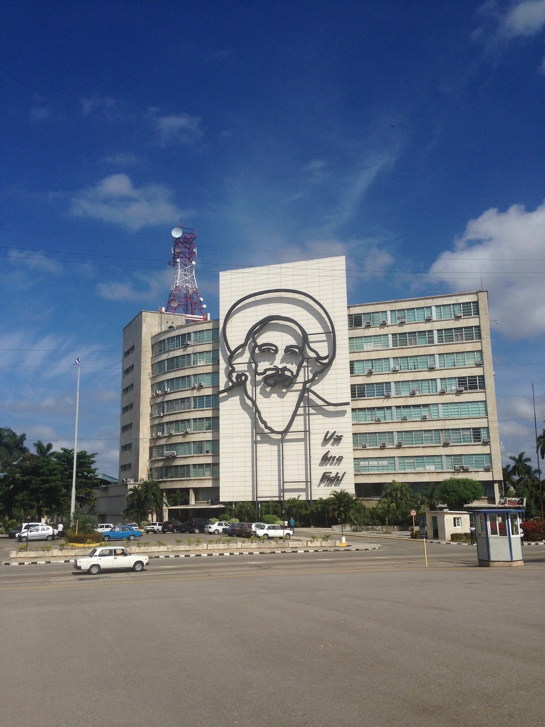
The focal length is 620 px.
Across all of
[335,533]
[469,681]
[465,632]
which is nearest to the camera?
[469,681]

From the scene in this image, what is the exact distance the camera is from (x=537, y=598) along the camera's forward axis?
17.7 m

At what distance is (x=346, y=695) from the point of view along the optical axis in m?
8.71

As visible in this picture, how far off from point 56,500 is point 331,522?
32114 millimetres

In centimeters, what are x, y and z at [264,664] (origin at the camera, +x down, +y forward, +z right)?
(515, 1055, -14)

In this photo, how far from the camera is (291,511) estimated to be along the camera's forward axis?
245ft

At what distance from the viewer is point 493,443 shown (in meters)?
73.9

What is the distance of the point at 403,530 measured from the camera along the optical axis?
211 feet

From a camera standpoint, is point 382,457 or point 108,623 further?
point 382,457

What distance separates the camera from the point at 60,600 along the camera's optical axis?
19859 millimetres

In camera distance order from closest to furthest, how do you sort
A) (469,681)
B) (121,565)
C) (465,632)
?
(469,681), (465,632), (121,565)

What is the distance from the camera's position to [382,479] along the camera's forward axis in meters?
77.9

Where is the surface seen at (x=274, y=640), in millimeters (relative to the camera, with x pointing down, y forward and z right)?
(5591, 12422, 41)

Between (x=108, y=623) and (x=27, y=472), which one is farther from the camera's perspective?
(x=27, y=472)

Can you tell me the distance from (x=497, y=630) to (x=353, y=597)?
6.31m

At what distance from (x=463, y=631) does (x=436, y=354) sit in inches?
2649

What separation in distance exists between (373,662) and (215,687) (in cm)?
285

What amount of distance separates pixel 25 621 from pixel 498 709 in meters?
12.0

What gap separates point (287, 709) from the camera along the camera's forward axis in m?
8.23

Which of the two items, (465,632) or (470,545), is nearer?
(465,632)

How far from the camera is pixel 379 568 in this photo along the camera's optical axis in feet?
96.1

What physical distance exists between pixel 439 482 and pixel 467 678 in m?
68.7

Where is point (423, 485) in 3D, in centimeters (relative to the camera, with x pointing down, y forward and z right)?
(1525, 7731, 1901)
